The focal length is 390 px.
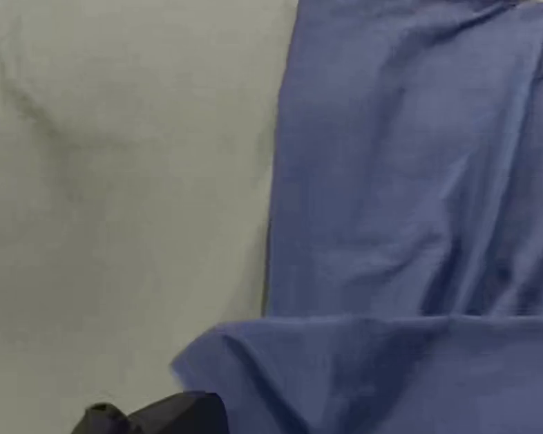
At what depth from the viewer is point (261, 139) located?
240 millimetres

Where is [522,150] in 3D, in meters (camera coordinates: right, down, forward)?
(0.150, -0.042, 0.201)

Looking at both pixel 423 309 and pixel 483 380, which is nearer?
pixel 483 380

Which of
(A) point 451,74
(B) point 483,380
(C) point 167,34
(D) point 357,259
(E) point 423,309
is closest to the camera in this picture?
(B) point 483,380

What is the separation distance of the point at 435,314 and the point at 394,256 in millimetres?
33

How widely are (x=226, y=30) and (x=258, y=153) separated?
0.167 m

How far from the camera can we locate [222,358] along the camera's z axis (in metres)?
0.159

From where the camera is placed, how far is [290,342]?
153 mm

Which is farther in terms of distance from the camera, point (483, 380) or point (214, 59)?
point (214, 59)

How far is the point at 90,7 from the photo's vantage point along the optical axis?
17.10 inches

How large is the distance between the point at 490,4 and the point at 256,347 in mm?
373

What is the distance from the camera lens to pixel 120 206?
226 millimetres

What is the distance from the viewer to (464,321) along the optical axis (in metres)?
0.144

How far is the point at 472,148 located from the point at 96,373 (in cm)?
23.1

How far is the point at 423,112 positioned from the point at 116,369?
0.226 metres

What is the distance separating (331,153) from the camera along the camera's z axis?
0.719 feet

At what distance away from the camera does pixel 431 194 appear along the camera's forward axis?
0.191m

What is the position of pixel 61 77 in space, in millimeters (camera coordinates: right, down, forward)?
(-207, -127, 335)

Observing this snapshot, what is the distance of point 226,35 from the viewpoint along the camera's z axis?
327mm

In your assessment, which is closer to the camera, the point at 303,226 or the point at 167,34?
the point at 303,226

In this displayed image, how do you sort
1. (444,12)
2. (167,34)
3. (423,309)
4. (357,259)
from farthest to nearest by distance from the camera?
(167,34) → (444,12) → (357,259) → (423,309)

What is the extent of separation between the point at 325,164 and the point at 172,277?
0.330 feet

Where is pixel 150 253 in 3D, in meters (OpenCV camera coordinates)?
(-0.064, 0.019, 0.203)
